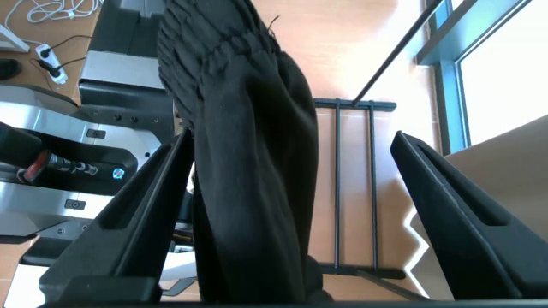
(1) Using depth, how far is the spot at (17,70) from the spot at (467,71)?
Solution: Roughly 2.201 m.
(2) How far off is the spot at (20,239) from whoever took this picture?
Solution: 0.386 m.
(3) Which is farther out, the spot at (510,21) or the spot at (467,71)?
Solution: The spot at (467,71), by depth.
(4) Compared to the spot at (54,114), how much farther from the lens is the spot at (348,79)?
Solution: It's 0.978 m deeper.
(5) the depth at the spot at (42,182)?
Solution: Estimated at 0.385 m.
